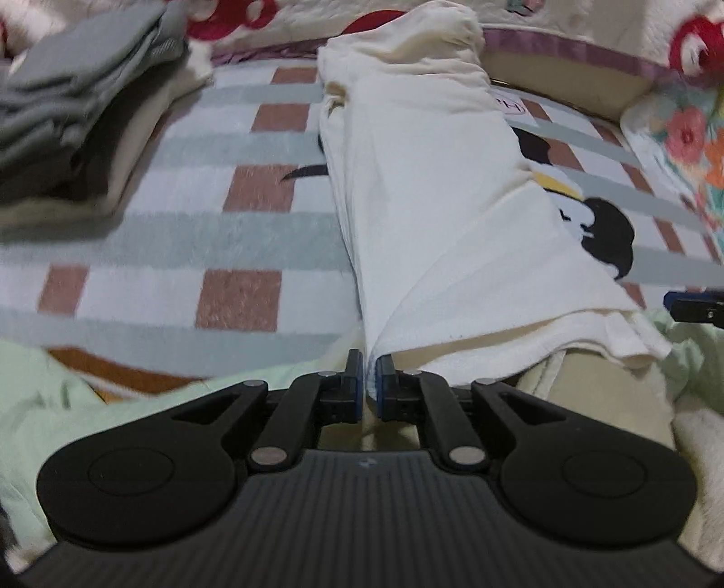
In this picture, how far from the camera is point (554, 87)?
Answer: about 20.4 inches
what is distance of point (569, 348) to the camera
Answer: about 6.8 inches
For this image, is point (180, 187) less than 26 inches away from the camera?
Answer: yes
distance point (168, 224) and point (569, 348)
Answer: about 13.9 inches
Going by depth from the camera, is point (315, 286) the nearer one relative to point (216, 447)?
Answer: no
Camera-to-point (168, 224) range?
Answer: about 11.4 inches
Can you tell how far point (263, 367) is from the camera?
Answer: about 9.2 inches
